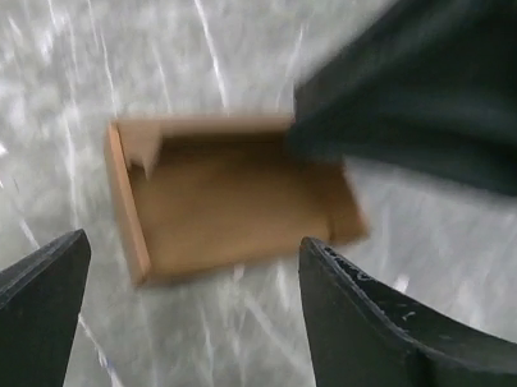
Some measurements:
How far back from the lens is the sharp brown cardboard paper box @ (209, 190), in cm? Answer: It's roughly 28.7 centimetres from the lens.
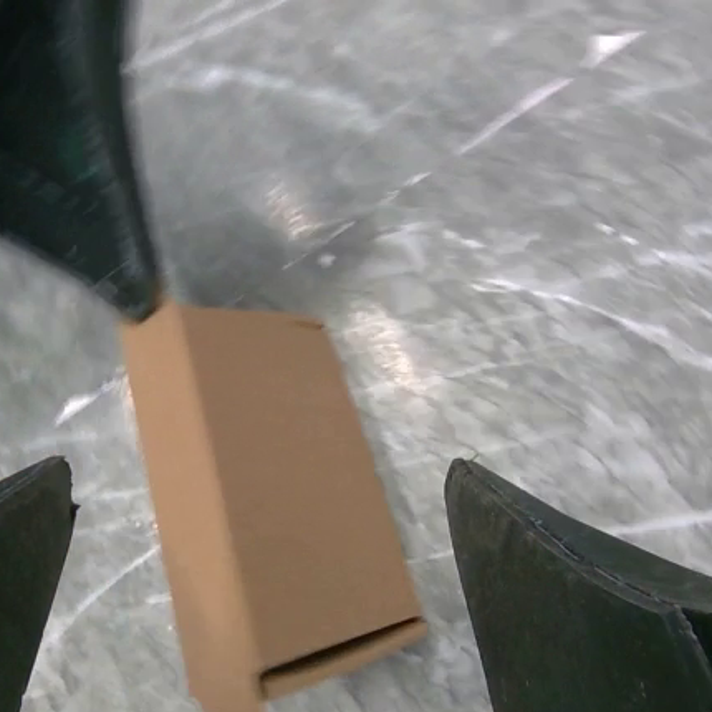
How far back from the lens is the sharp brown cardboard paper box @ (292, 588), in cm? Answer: It's roughly 20.6 centimetres from the lens.
